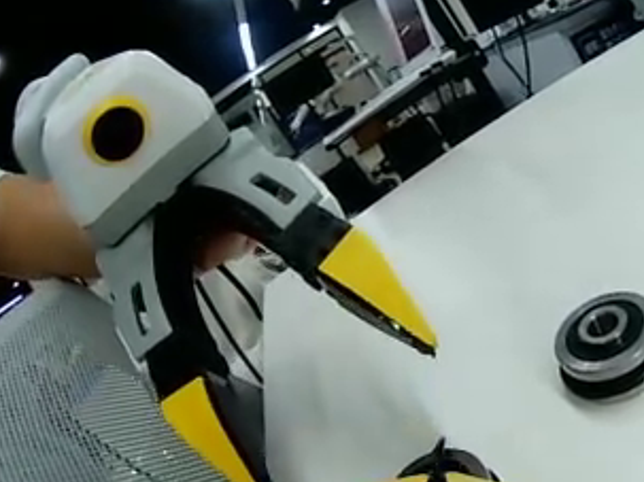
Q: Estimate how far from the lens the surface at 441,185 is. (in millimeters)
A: 491 mm
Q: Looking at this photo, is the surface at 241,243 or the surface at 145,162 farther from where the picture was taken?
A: The surface at 241,243
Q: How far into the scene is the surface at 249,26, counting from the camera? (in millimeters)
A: 4432 mm
